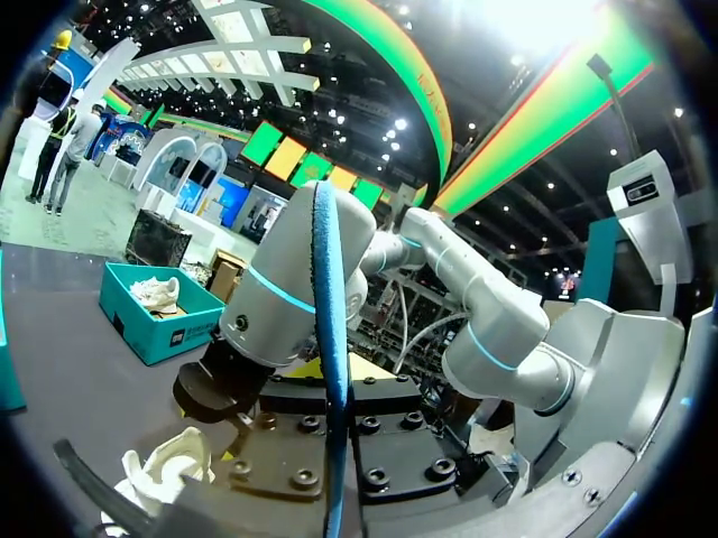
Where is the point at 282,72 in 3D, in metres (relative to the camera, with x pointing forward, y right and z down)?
(3.936, -1.584, -4.540)

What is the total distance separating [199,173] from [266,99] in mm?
3177

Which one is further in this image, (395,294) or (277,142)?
(277,142)

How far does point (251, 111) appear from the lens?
622.7 cm

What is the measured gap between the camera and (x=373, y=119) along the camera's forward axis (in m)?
5.156

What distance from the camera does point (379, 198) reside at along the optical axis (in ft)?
23.060

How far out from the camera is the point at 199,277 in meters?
3.260

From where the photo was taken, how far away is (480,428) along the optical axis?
1.537m

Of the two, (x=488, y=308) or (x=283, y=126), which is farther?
(x=283, y=126)

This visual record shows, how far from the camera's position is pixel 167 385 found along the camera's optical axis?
0.396m

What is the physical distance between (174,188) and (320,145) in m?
4.725

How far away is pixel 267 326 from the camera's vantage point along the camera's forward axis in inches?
7.92

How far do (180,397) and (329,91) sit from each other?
6486 millimetres

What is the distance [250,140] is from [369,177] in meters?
4.050

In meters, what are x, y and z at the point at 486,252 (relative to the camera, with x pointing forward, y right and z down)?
(2.252, 1.455, -0.165)

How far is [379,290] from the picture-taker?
8.559 ft

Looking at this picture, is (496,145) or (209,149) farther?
(209,149)

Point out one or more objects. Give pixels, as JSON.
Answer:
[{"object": "insole", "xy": [328, 370]}]
